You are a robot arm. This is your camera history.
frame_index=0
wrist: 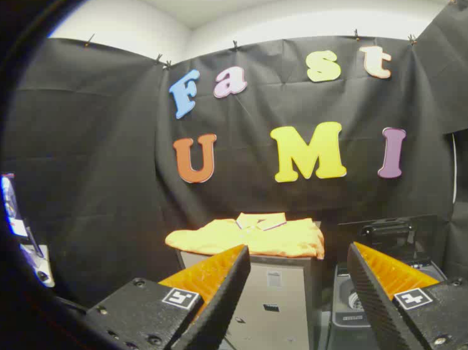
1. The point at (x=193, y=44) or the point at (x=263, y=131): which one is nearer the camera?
the point at (x=263, y=131)
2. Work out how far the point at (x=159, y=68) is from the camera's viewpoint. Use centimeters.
about 134.1 centimeters
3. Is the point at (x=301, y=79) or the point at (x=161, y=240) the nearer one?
the point at (x=301, y=79)
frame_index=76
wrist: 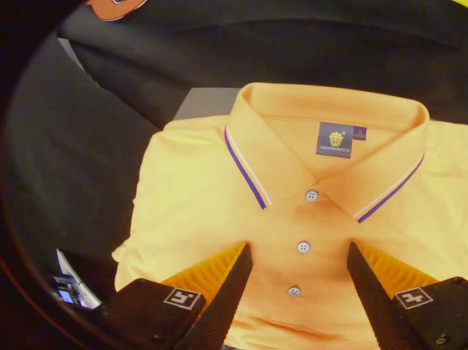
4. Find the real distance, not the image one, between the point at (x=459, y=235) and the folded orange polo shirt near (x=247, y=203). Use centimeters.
about 23.7 centimeters
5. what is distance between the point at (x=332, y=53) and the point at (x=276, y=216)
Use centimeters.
about 54.4 centimeters
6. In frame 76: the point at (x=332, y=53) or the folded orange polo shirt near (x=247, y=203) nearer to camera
the folded orange polo shirt near (x=247, y=203)
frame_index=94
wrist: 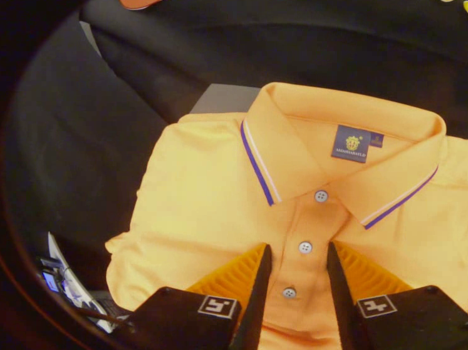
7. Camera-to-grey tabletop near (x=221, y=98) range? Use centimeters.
about 25.8 centimeters
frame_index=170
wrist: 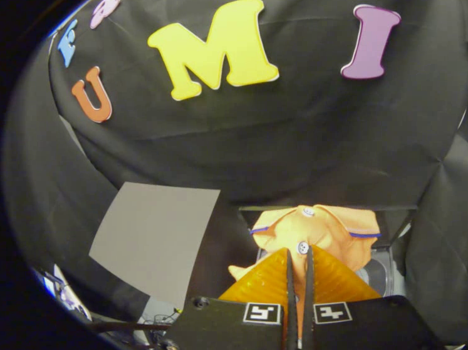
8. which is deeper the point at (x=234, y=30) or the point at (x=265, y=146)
the point at (x=265, y=146)
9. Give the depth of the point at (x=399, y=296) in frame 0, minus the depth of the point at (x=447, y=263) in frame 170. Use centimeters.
-33.9 centimeters
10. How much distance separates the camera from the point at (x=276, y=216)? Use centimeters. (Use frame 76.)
about 18.2 centimeters
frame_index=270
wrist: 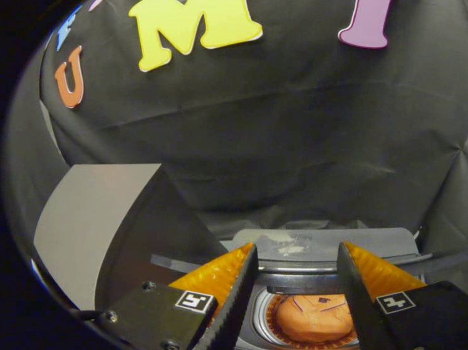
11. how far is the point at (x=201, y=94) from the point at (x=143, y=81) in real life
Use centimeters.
about 19.7 centimeters
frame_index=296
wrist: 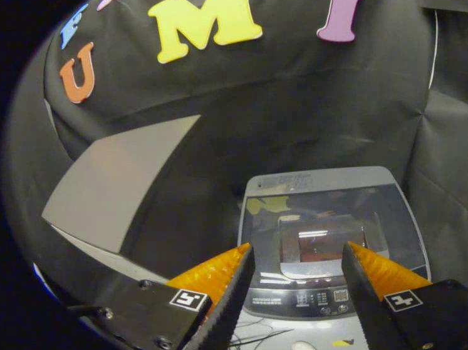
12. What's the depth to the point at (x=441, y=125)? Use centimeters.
about 40.9 centimeters
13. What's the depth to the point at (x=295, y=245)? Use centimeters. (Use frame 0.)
about 46.6 centimeters
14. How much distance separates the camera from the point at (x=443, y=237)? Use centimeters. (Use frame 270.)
about 39.6 centimeters
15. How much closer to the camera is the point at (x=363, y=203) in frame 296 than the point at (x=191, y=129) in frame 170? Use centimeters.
36.2 centimeters
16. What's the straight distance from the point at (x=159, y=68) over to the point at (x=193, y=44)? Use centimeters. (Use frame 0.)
about 46.3 centimeters
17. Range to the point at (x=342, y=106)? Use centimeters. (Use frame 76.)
about 18.0 centimeters
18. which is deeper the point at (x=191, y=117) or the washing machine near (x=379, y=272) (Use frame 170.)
the point at (x=191, y=117)
